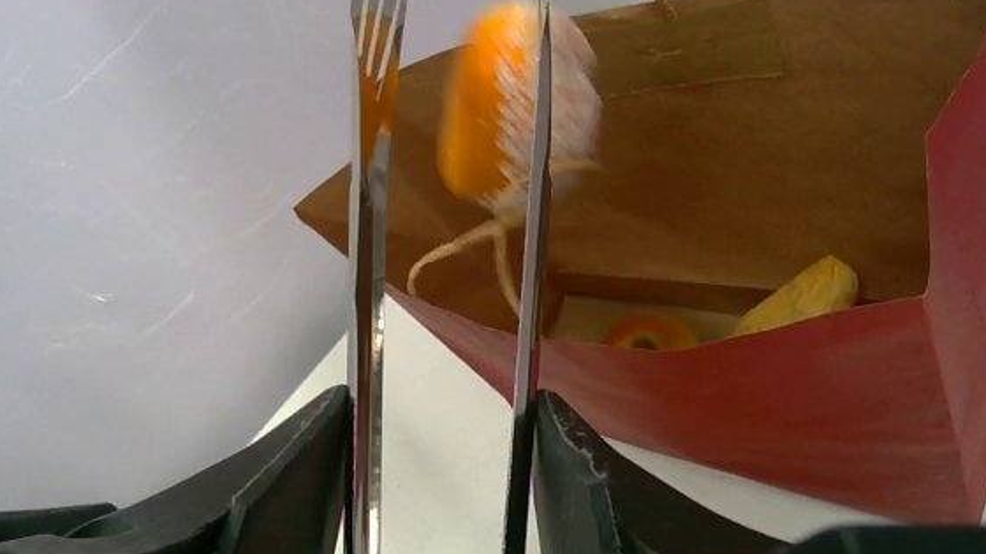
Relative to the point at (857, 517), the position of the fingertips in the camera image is higher.
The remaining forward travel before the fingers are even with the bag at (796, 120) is 19.6 cm.
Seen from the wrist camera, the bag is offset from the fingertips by 15.7 cm right.
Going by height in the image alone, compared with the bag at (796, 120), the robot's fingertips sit lower.
